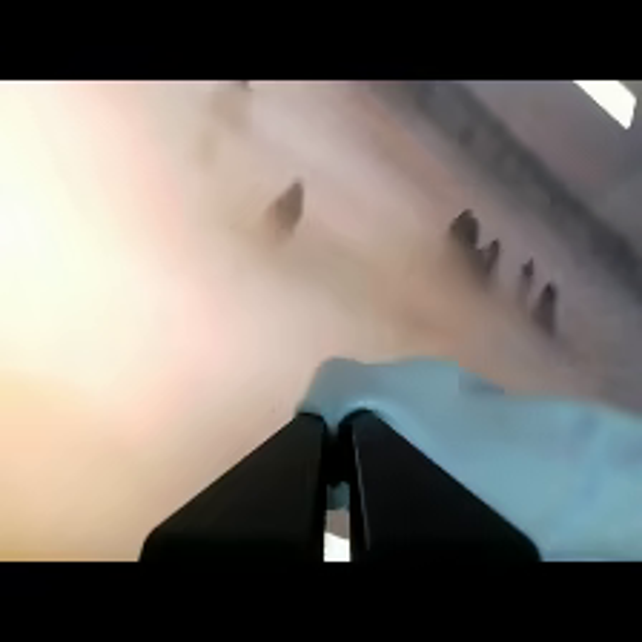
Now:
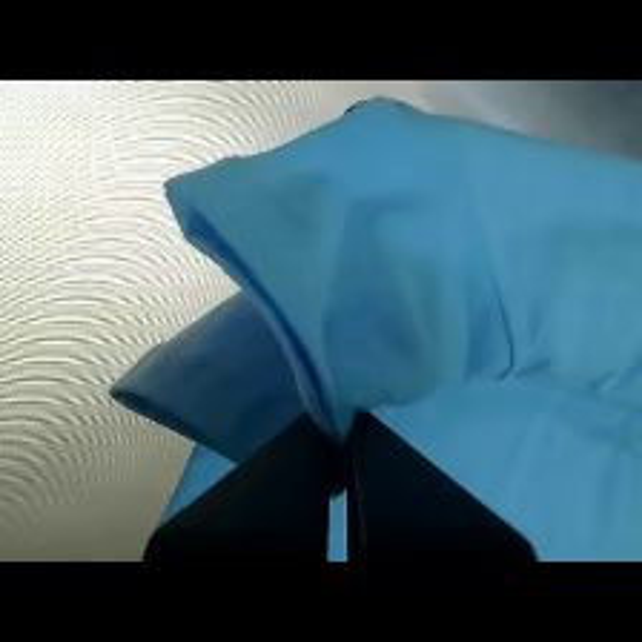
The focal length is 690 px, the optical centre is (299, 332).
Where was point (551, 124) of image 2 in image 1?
[453, 175]
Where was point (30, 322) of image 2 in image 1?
[211, 211]
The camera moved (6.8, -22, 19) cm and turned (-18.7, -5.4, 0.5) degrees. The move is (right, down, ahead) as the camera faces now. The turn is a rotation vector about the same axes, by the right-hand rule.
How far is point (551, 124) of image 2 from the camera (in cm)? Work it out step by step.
Match in image 1: (453, 175)
Lens distortion: small
Corrected for the turn = (453, 175) rotated by (18.7, 5.4, -0.5) degrees = (549, -102)
Disparity in y = -102 - 124 = -226 px
Pixels from centre = -102 - 332 = -434 px
Depth = (focal length * move down - pixels from centre * move ahead) / disparity = (690 * (-22) - (-434) * 19) / (-226) = (-15180 - (-8246)) / (-226) = -6934 / (-226) = 30.7 cm
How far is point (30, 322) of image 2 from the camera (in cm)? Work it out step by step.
Match in image 1: (211, 211)
Lens distortion: small
Corrected for the turn = (211, 211) rotated by (18.7, 5.4, -0.5) degrees = (268, -42)
Disparity in y = -42 - 322 = -364 px
Pixels from centre = -42 - 332 = -374 px
Depth = (focal length * move down - pixels from centre * move ahead) / disparity = (690 * (-22) - (-374) * 19) / (-364) = (-15180 - (-7106)) / (-364) = -8074 / (-364) = 22.2 cm
